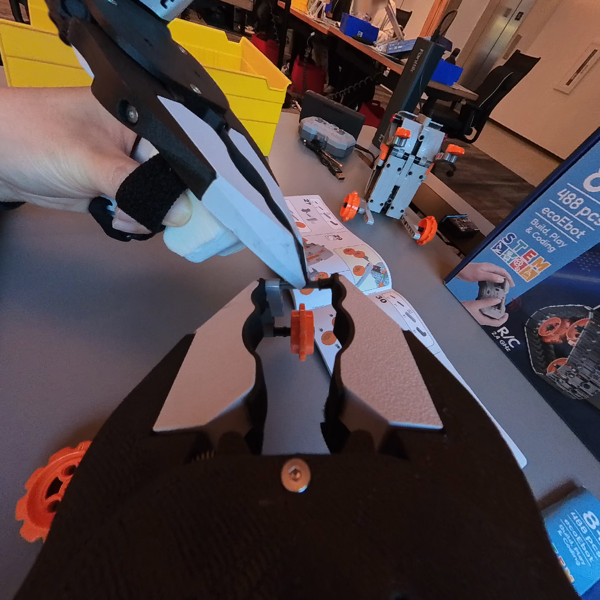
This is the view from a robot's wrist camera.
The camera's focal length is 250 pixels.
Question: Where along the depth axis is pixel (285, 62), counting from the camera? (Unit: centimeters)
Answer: roughly 346.0 centimeters

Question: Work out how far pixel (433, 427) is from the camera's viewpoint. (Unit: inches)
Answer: roughly 2.5 inches

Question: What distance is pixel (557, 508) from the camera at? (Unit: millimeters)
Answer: roughly 181 millimeters

